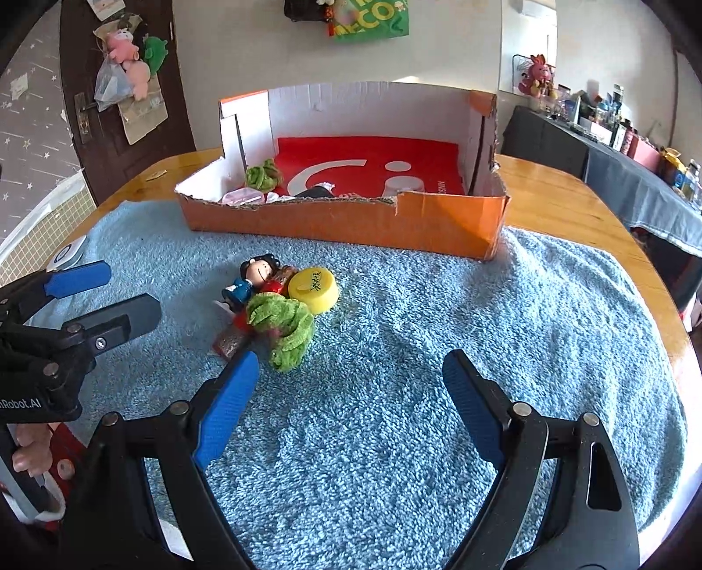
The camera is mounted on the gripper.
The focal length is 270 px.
### How far from the camera would you say the point at (431, 160) is in mm?
317mm

### Which has more distance from the camera: the point at (432, 428) or the point at (355, 114)?
The point at (355, 114)

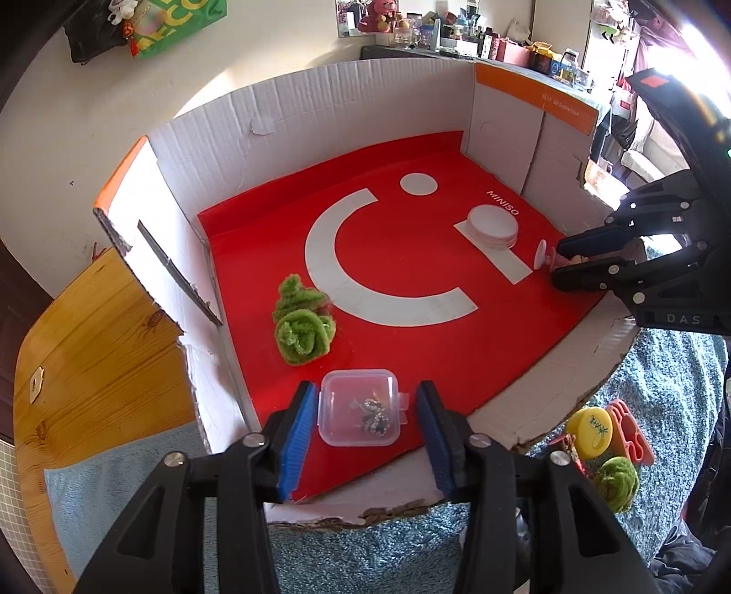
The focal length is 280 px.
### How far from the camera would you say the point at (474, 444) is in mm?
72mm

### Which has more distance from the camera: the point at (407, 209) or the point at (195, 360)?
The point at (407, 209)

